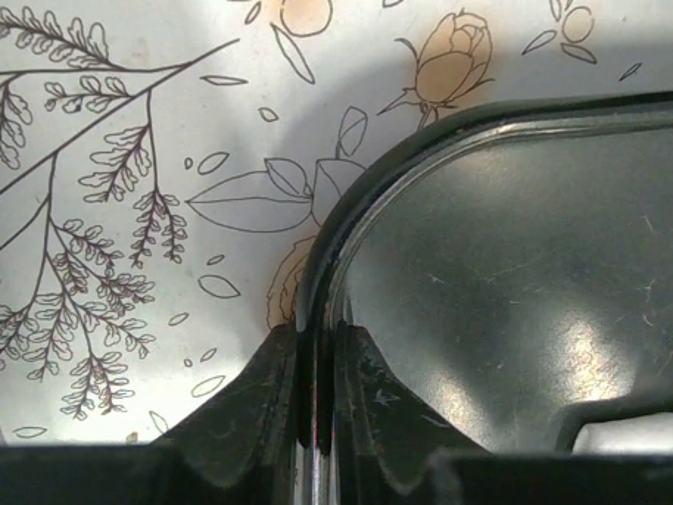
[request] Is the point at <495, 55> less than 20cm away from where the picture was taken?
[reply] Yes.
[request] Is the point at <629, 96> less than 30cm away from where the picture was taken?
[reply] Yes.
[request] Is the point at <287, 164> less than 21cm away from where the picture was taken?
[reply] Yes.
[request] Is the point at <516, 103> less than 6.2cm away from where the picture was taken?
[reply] No.
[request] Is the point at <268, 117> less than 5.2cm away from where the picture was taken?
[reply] No.
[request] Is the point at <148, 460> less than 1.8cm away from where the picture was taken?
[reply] No.
